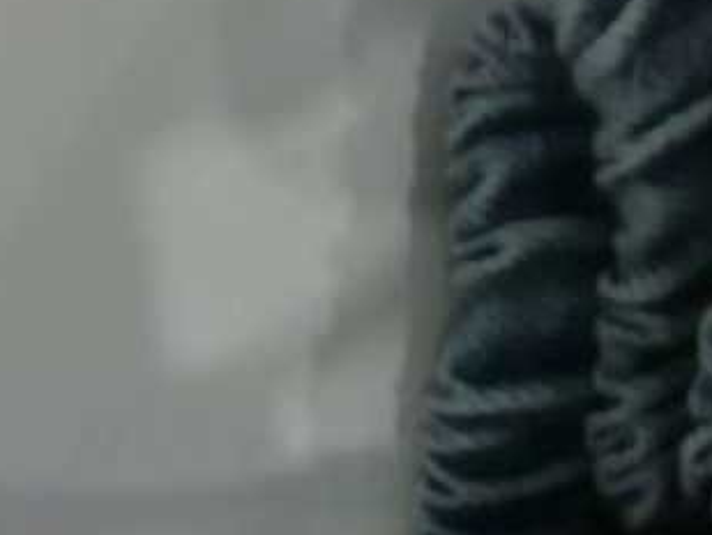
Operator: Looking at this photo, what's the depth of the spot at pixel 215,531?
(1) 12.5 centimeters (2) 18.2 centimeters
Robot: 1
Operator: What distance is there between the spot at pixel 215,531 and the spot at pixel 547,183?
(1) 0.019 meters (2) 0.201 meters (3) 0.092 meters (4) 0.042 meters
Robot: 4
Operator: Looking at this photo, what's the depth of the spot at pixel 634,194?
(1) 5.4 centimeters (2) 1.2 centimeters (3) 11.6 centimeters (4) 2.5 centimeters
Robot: 3
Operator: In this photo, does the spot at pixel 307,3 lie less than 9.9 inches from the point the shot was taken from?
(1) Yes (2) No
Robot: 1
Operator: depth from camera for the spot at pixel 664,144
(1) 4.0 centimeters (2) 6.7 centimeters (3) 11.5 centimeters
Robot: 3
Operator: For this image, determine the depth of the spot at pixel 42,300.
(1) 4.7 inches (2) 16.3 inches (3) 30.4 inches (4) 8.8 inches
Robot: 1
